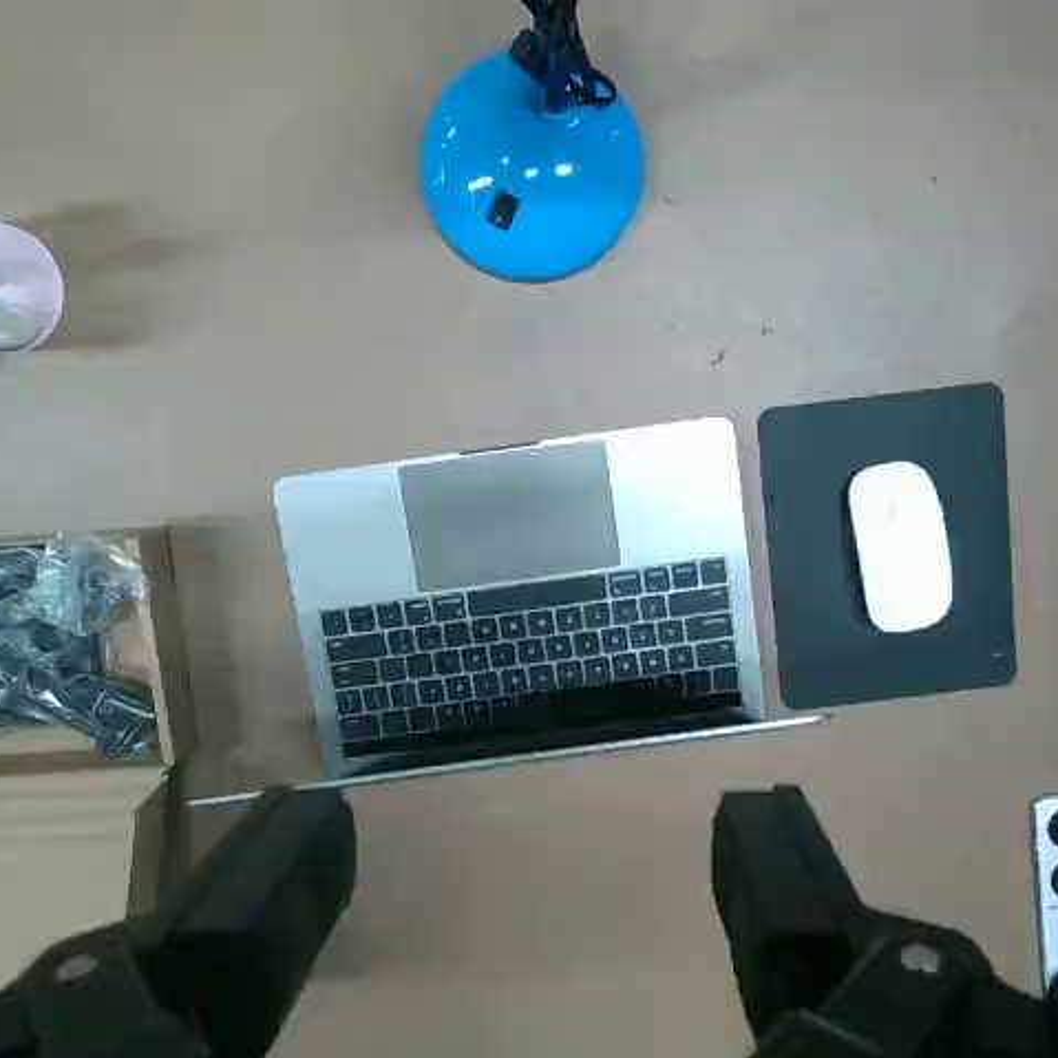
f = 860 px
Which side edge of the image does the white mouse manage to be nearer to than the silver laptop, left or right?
right
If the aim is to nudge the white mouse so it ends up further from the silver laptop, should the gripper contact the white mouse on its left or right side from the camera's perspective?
left
